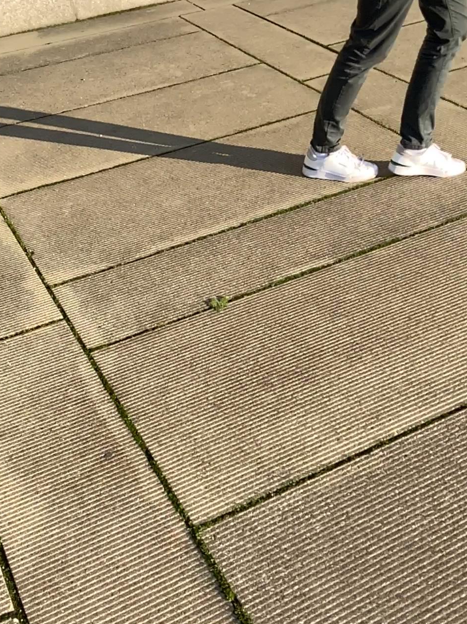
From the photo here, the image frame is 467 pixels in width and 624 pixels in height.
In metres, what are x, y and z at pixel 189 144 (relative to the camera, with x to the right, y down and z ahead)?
(-0.20, -0.75, 3.47)

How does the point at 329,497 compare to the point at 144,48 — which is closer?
the point at 329,497

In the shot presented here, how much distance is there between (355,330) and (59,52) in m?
3.24

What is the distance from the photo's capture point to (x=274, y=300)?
2.47 m

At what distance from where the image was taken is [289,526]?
176 centimetres

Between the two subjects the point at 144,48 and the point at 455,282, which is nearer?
the point at 455,282

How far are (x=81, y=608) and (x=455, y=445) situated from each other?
953mm

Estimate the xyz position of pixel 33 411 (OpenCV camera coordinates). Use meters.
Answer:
(-0.54, 0.27, 2.11)

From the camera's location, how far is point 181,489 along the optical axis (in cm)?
186

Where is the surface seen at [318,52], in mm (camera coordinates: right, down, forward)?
(475, -1447, 4332)

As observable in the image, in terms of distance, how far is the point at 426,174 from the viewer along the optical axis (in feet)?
10.1

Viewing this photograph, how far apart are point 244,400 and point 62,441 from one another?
49 centimetres

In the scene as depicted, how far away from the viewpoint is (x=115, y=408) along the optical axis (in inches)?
81.2

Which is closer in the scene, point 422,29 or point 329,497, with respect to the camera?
point 329,497

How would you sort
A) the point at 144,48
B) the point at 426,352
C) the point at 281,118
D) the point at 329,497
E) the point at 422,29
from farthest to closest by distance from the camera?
the point at 144,48, the point at 281,118, the point at 422,29, the point at 426,352, the point at 329,497

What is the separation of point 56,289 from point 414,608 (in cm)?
153

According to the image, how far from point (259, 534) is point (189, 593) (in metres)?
0.20

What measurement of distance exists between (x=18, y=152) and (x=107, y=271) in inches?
45.8

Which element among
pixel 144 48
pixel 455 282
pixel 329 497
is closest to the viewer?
pixel 329 497

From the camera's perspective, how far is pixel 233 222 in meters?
2.89

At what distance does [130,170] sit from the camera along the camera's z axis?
330cm

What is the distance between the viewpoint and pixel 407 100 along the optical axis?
2975 mm

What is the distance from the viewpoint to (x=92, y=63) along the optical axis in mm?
4448
